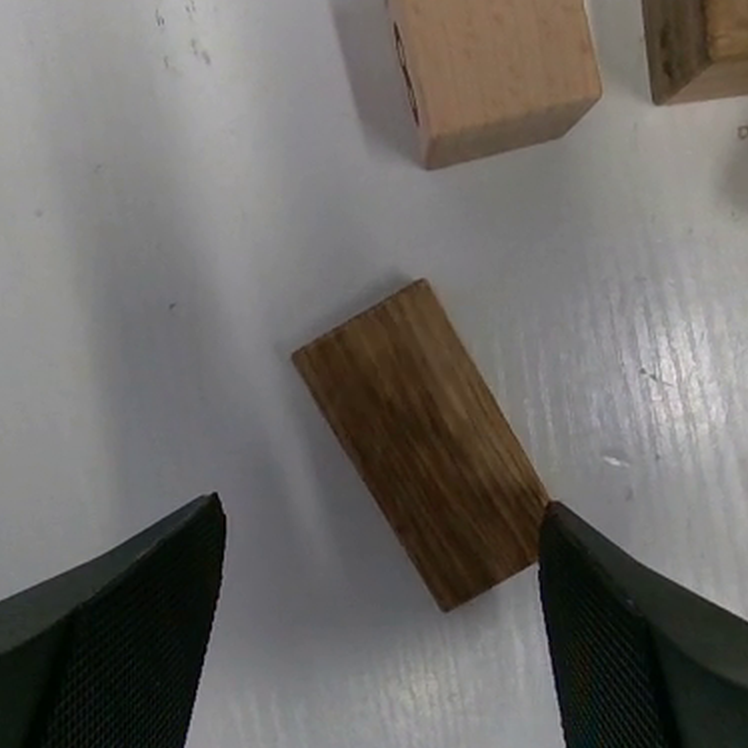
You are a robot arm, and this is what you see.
Is pulling the longer block at (747,17) to the right in the photo a way to move it away from the dark brown oblong block at (405,399)?

yes

For a person facing the camera, which one is on their left, the dark brown oblong block at (405,399) or the longer block at (747,17)?

the longer block

